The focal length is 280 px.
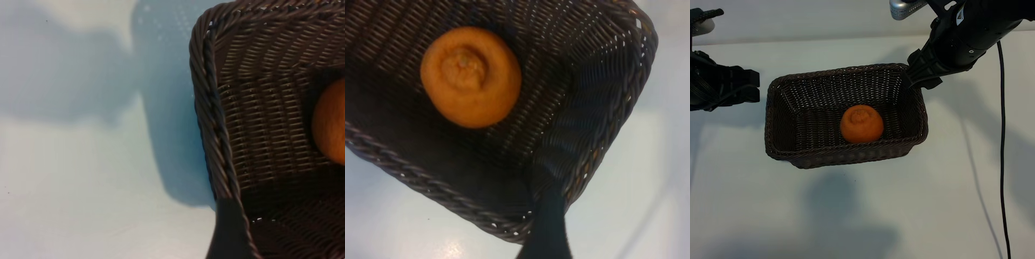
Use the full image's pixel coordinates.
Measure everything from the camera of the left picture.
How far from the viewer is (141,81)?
0.715 ft

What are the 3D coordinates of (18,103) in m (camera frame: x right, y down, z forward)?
(-0.110, -0.013, 0.196)

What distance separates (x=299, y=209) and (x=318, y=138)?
0.058 metres

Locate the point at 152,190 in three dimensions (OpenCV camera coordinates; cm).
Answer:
(-1.8, 5.2, 21.2)

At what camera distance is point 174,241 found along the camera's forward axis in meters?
0.213

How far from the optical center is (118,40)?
0.217 m

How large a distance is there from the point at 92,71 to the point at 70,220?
0.109 m

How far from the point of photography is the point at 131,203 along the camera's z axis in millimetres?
208

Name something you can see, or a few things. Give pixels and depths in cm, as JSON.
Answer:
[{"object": "basket", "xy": [207, 119], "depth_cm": 15.4}, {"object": "orange", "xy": [329, 123], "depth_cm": 21.2}]

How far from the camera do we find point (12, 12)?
20.1 cm

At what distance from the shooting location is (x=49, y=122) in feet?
0.655

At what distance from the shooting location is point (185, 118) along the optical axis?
224mm

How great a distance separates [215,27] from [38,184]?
0.156m

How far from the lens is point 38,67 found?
0.201 metres

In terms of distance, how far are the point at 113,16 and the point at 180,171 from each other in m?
0.131
